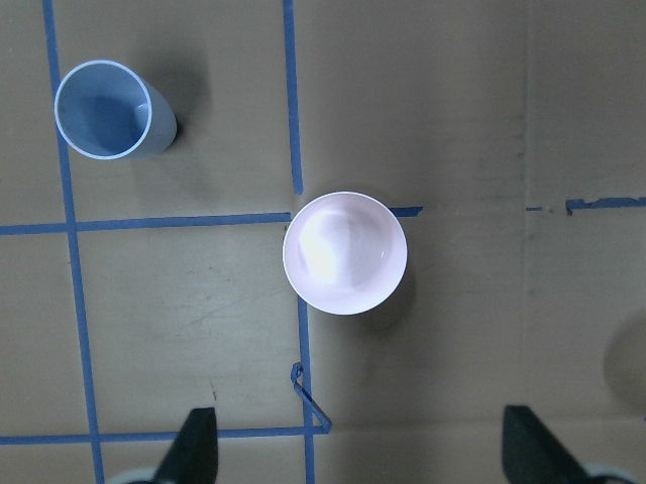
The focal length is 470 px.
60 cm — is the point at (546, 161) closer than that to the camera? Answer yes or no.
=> Yes.
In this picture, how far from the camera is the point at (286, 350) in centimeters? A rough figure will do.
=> Around 51 cm.
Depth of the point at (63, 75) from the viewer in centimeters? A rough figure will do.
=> Around 47 cm.
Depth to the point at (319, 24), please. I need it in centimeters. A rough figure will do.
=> Around 46 cm.
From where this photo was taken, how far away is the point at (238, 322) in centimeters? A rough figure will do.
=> Around 50 cm.
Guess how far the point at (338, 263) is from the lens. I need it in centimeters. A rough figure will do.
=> Around 49 cm.
